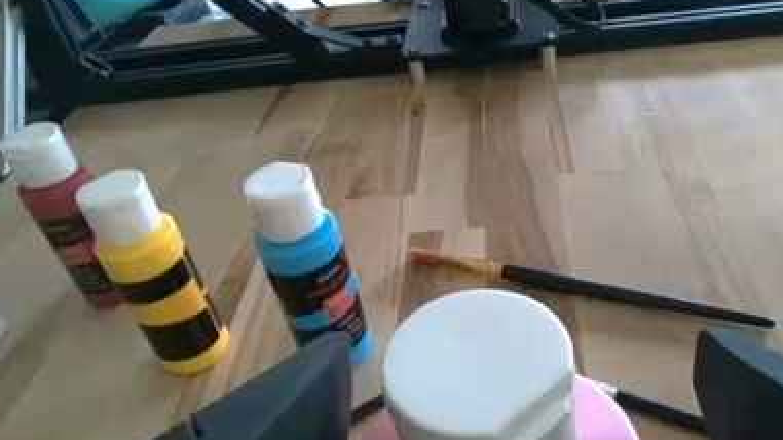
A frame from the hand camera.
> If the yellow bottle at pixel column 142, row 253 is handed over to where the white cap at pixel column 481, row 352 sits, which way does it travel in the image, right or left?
Right
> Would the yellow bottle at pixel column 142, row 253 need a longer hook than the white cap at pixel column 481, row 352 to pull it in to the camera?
Yes
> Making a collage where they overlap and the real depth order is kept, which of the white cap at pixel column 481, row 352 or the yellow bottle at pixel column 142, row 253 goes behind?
The yellow bottle
